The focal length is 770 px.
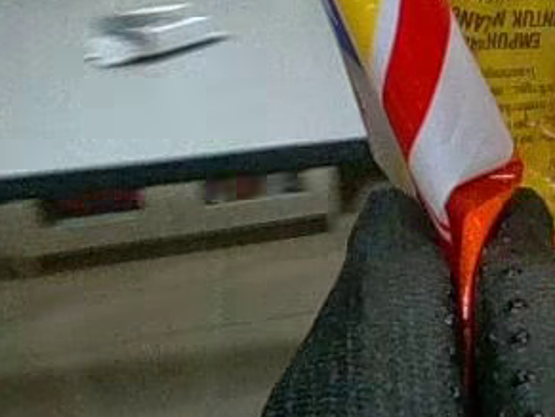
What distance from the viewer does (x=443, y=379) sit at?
0.062 meters

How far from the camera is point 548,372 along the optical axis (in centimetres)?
6.1

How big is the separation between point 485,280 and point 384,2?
1.24 inches

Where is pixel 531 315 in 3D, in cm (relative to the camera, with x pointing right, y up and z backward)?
(2.2, -0.9, -6.6)

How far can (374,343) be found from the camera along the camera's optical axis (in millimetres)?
65

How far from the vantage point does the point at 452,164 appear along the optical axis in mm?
82

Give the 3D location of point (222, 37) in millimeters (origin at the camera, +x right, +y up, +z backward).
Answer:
(-54, 174, -789)

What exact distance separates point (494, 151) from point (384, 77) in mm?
16

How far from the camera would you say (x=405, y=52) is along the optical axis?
82 millimetres

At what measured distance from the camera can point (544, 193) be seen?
0.404ft

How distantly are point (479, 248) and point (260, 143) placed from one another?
45.1 cm

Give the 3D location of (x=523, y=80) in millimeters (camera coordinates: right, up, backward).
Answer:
(39, 20, -117)

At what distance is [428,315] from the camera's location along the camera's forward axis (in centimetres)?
6.7

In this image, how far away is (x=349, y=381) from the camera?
6.2 cm

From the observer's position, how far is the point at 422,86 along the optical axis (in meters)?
0.082
